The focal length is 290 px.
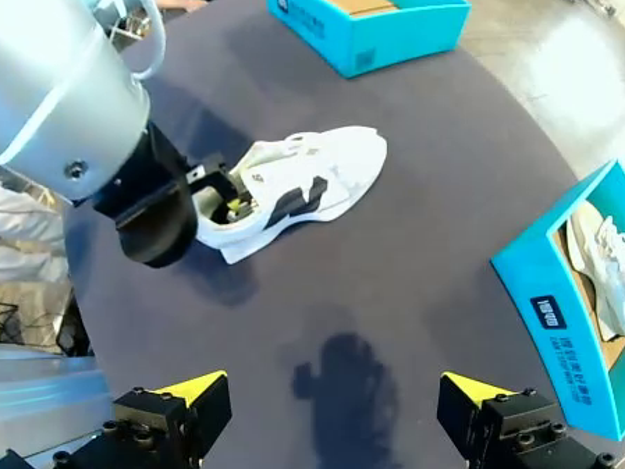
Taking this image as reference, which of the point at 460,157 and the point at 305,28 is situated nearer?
the point at 460,157

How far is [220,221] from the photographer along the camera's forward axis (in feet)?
1.184

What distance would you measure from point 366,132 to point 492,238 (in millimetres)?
252

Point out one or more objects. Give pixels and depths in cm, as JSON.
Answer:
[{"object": "shoe", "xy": [304, 180], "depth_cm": 35.5}]

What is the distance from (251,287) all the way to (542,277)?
1.290 feet

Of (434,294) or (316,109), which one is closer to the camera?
(434,294)

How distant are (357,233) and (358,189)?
0.202 feet

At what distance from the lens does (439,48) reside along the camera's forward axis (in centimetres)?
50.8

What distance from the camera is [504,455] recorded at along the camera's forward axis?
0.047 m

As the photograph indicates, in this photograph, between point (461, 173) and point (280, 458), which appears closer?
point (280, 458)

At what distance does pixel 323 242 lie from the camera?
41.1 centimetres

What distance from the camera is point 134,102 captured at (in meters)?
0.143

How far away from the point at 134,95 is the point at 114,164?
0.045 m

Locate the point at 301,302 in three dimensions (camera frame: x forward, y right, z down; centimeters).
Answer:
(38.8, -1.6, 9.2)

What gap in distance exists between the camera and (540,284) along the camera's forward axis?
0.957 ft

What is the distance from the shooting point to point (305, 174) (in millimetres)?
357

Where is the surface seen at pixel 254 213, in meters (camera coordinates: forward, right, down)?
(0.344, -0.070, -0.026)

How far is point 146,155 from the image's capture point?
0.182 metres
